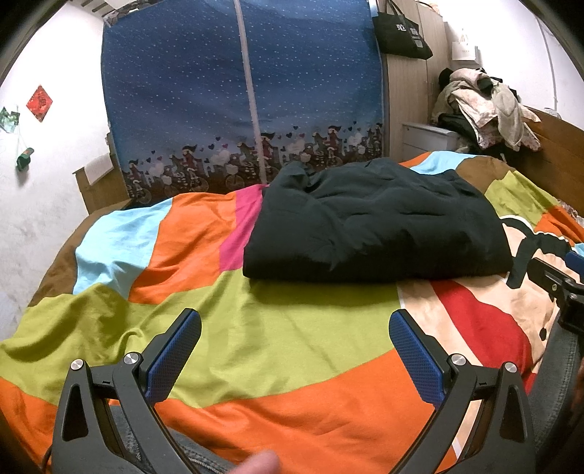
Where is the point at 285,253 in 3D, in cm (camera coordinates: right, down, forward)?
(-1.1, 1.0, 31.5)

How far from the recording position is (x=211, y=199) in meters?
0.58

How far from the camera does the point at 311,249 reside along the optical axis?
31.5 cm

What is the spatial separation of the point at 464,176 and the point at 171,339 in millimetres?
868

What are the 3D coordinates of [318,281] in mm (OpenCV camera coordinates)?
(38, 51, 331)

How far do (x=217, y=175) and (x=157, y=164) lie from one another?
1.088 feet

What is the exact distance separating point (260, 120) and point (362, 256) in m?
0.90

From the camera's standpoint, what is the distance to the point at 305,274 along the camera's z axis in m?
0.32

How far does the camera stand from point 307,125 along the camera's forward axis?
99.1 cm

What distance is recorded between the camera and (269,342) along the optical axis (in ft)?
0.90

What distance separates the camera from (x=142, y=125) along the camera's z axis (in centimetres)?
79.6

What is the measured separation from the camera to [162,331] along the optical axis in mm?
287

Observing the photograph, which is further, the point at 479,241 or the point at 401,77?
the point at 401,77

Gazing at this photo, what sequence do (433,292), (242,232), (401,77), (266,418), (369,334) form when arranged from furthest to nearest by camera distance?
(401,77), (242,232), (433,292), (369,334), (266,418)

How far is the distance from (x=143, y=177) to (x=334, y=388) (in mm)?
1229

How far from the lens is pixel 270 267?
321 millimetres

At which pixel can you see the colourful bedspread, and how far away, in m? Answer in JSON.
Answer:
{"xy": [284, 328], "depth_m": 0.293}

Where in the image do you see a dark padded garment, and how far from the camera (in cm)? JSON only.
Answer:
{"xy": [376, 226], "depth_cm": 30.6}

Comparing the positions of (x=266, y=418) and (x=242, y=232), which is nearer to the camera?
(x=266, y=418)
